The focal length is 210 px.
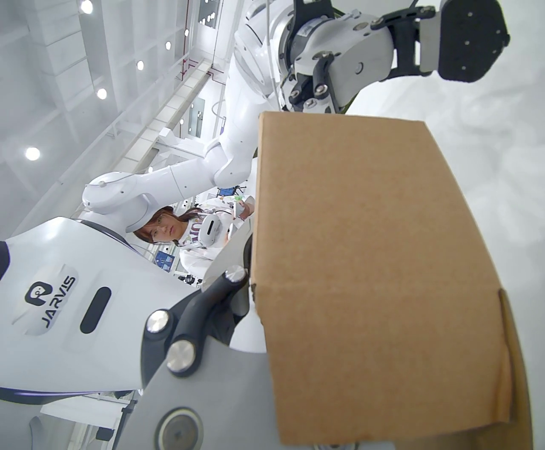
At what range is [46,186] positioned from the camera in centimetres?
353.8

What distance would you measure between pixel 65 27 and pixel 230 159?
5.30 meters

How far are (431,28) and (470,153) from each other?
0.16 metres

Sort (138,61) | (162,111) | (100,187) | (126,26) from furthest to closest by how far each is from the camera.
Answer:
(162,111), (138,61), (126,26), (100,187)

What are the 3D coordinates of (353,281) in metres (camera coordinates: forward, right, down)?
(0.059, 0.025, 0.020)

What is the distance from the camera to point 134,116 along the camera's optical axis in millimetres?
5047

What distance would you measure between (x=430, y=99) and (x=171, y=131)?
6.21 meters

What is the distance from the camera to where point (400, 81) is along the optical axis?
341 mm

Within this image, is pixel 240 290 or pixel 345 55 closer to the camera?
pixel 240 290

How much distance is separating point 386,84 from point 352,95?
0.30 meters

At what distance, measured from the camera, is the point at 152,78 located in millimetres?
5192

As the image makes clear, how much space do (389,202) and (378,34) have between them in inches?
5.74

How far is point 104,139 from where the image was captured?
4.37 metres

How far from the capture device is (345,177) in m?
0.08

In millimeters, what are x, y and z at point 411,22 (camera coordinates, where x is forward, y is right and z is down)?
(126, 99, -131)

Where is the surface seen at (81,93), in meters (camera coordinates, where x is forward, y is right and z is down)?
(3.692, -3.676, -2.346)

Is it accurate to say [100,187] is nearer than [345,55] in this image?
No

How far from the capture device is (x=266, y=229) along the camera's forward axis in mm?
65

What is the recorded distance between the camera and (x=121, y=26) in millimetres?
3761

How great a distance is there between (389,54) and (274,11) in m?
0.14

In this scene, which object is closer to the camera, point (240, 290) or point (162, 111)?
point (240, 290)

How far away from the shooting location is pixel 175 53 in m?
5.55

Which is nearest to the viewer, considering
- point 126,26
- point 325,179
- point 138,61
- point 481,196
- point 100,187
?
point 325,179
